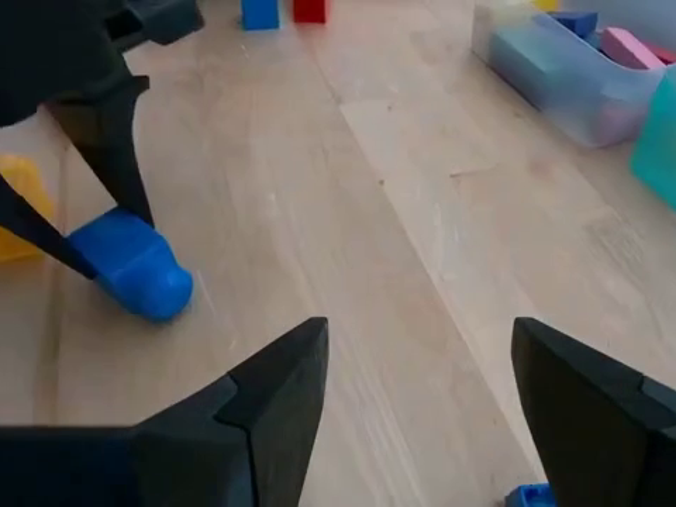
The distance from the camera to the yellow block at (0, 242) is 25.3 cm.
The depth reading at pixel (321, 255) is 26.3 cm.
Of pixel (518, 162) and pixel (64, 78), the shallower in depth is pixel (64, 78).
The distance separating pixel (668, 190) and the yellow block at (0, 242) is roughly 39.7 cm.
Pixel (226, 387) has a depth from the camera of 7.2 cm.
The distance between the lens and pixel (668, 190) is 28.4 cm.
